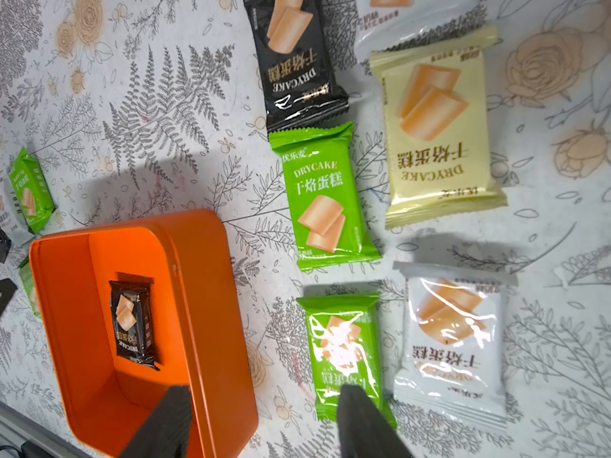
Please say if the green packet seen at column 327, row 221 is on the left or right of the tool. Right.
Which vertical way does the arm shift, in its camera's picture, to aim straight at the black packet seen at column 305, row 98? Up.
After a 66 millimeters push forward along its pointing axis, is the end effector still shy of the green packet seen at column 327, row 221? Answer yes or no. Yes.
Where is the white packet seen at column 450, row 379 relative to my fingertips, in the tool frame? The gripper should go 97 millimeters right, 60 millimeters down and 56 millimeters forward.
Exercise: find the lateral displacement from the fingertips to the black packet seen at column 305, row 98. Right 22 millimeters.
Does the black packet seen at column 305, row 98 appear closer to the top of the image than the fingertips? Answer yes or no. Yes.
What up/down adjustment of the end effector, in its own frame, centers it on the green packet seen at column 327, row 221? Up 1 millimeter.
